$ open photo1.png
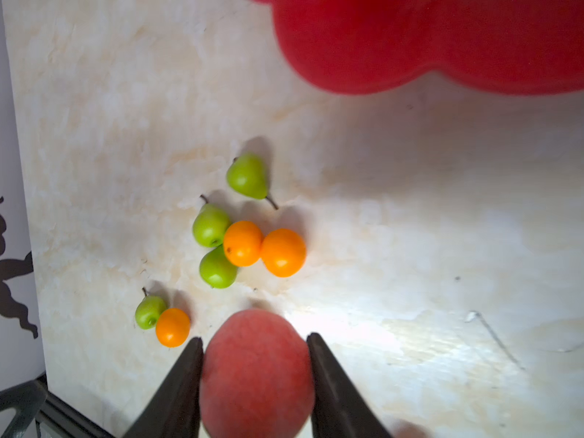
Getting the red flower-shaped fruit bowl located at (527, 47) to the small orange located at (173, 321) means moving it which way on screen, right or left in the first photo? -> Left.
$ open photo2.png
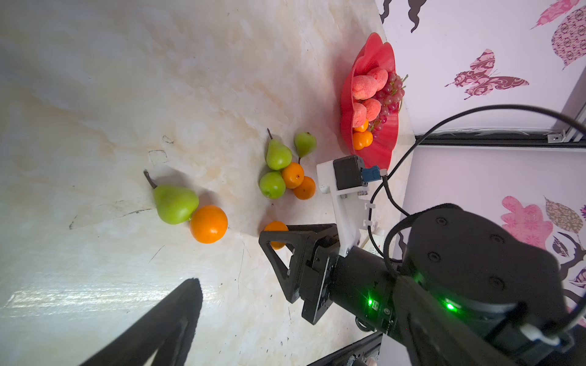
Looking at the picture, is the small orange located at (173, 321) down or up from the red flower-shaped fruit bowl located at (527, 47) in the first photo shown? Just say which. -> Down.
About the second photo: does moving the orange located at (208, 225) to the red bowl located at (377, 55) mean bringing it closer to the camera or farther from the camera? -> Farther.
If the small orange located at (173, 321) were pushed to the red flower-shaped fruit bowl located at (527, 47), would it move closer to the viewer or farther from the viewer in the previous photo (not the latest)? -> Closer.
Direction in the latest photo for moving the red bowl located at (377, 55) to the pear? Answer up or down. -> Down.
